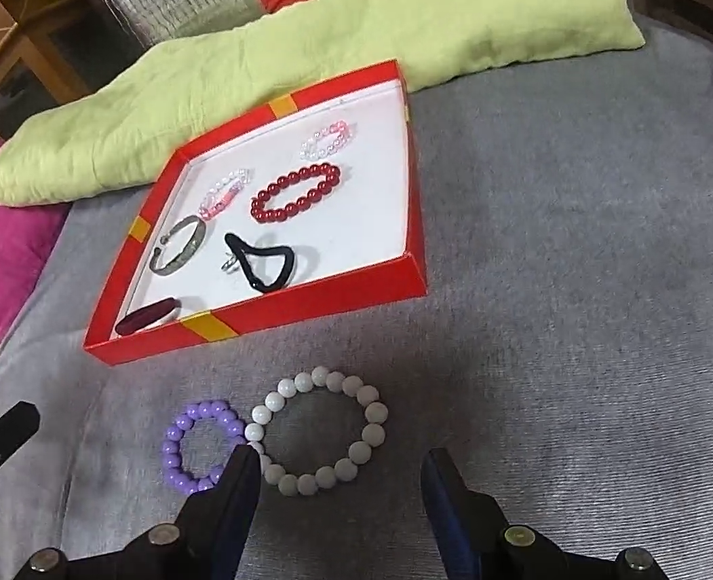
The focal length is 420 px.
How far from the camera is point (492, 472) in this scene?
0.467ft

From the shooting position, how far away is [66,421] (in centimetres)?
26.9

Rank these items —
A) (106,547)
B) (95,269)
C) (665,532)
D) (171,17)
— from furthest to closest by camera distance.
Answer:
1. (171,17)
2. (95,269)
3. (106,547)
4. (665,532)

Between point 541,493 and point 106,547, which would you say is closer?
point 541,493

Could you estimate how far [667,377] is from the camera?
0.136 m

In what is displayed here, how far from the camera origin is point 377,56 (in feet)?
1.196

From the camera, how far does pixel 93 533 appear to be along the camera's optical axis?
0.630 feet

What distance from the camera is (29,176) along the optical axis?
43.4 centimetres

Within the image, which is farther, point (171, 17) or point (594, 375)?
point (171, 17)

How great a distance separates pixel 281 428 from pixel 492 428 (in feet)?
0.323

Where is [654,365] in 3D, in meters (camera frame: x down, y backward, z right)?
(0.027, -0.142, 0.127)

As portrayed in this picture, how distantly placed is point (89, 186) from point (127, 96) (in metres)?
0.170

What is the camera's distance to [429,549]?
0.133 meters

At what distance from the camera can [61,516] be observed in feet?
0.691

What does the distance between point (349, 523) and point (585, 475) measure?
0.096 metres

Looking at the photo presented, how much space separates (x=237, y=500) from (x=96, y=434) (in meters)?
0.228

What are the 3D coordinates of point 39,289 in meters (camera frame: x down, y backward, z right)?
(-0.016, -0.445, -0.424)

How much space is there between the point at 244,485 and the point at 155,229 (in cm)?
34.9

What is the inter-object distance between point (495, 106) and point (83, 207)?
56.9cm

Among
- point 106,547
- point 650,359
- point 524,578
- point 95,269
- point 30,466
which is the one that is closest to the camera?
point 524,578

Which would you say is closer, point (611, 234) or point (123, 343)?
point (611, 234)

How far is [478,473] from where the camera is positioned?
14.5cm

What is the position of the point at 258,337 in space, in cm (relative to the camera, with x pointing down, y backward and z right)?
(2.7, -23.5, -5.6)
